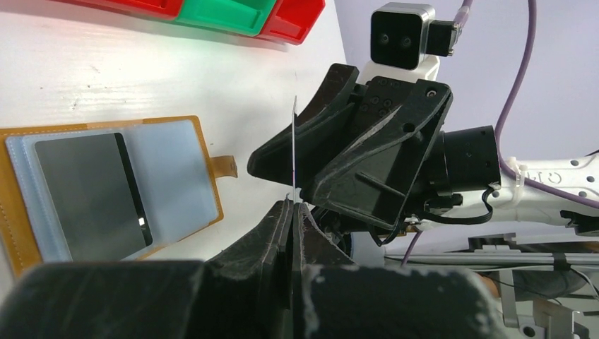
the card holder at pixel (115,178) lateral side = Left.
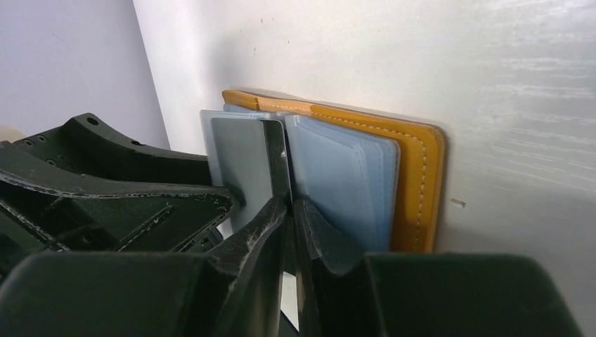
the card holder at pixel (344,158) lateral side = Right.
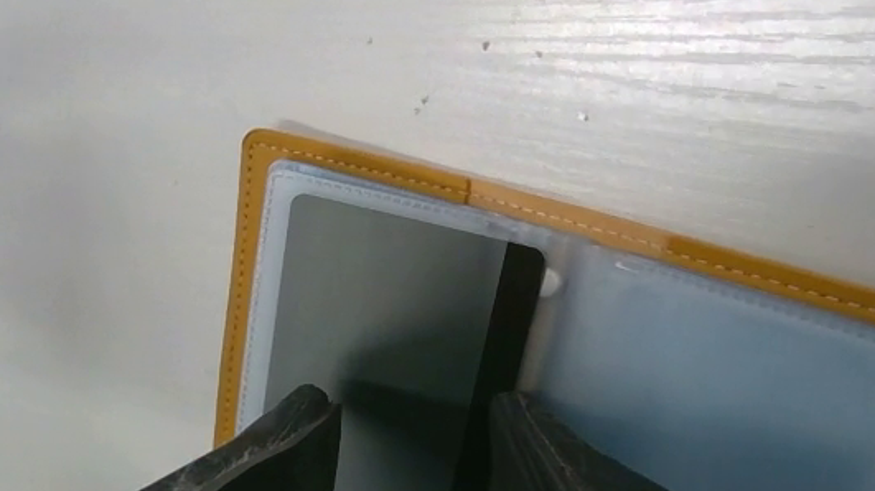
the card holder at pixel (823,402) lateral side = Right.
